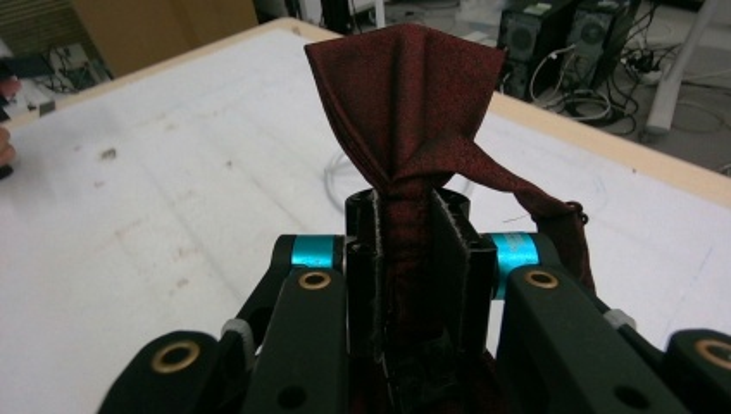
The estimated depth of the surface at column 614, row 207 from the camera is 11.8 inches.
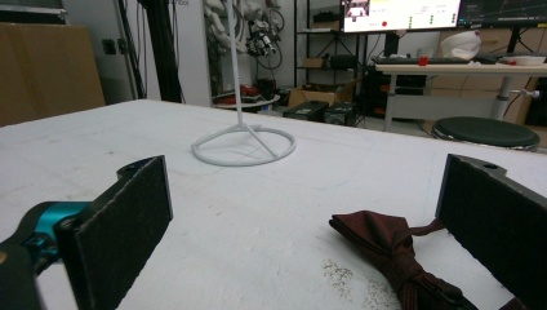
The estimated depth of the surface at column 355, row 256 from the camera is 7.4 inches.
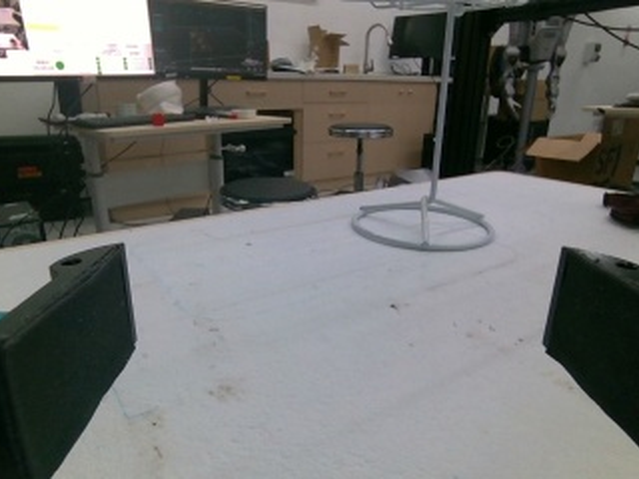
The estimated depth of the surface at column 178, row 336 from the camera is 9.5 inches.
